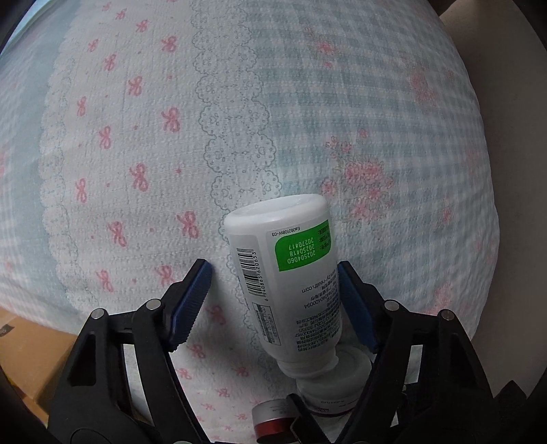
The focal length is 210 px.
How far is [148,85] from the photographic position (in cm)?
9.2

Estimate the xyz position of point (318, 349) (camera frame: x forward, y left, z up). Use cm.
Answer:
(8.3, -2.2, -6.7)

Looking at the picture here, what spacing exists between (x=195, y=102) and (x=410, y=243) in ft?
0.541

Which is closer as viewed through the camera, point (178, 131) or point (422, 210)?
point (178, 131)

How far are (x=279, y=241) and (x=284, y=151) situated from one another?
5.7 cm

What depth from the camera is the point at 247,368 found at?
4.67 inches

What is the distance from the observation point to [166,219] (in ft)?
0.333

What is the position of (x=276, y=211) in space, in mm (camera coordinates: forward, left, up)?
(72, -1, 0)

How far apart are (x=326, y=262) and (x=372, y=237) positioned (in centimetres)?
6.0

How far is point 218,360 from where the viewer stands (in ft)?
0.376

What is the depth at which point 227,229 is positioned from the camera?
0.080m

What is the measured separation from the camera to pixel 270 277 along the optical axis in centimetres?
7.3

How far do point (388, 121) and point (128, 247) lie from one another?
18.0 centimetres

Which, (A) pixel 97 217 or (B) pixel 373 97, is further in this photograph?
(B) pixel 373 97

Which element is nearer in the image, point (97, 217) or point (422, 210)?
point (97, 217)

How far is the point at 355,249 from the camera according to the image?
0.120 m

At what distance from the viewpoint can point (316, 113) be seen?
109mm

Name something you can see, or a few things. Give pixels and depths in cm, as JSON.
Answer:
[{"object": "white bottle", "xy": [290, 273], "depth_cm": 7.2}]
